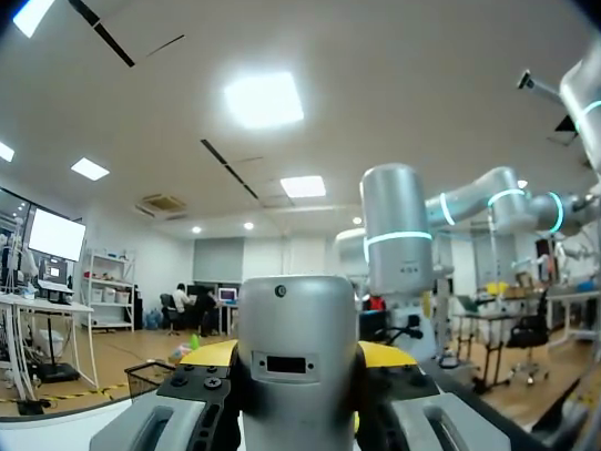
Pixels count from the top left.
Of the point at 171,156 and the point at 180,211, which one is farther from the camera?
Answer: the point at 180,211
Taking depth into account, what's the distance between the point at 192,152 and the point at 125,164, in feet?
Answer: about 4 feet
what depth is the point at 192,152 at
Answer in feet.
Answer: about 9 feet
